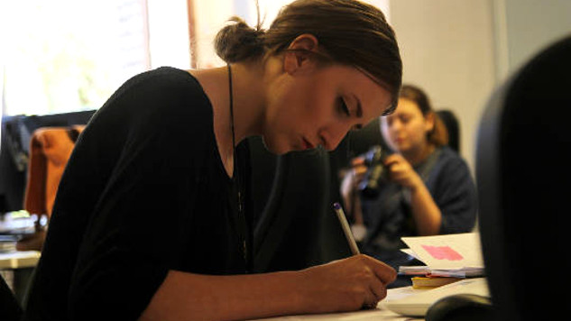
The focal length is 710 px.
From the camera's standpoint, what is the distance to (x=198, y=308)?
0.91 m

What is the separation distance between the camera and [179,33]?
3955mm

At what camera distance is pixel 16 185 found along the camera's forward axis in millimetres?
2949

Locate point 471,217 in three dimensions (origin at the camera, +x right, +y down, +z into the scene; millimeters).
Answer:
(694, 214, 2650)

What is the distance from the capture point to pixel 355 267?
3.39ft

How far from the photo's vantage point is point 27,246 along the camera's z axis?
7.92ft

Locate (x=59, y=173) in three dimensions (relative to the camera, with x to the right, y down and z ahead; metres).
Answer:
(-0.81, 0.05, 2.55)

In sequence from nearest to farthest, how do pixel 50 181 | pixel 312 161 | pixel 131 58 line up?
pixel 312 161
pixel 50 181
pixel 131 58

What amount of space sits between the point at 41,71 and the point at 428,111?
81.7 inches

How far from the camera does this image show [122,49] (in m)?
3.91

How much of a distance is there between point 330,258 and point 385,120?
1.55m

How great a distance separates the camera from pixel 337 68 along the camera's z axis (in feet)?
3.82

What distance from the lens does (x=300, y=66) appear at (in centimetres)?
120

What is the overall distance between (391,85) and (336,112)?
10cm

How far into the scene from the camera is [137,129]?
94cm

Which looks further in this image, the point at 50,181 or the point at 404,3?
the point at 404,3

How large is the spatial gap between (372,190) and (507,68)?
1746 millimetres

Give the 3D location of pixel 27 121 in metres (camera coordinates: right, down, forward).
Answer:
(-1.08, -0.16, 2.97)

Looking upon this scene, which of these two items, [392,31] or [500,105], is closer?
[500,105]

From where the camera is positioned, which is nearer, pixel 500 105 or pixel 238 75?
pixel 500 105

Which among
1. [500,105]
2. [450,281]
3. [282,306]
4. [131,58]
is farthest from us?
[131,58]

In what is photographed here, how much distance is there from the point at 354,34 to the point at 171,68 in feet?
0.99

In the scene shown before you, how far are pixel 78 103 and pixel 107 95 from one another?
0.16 metres
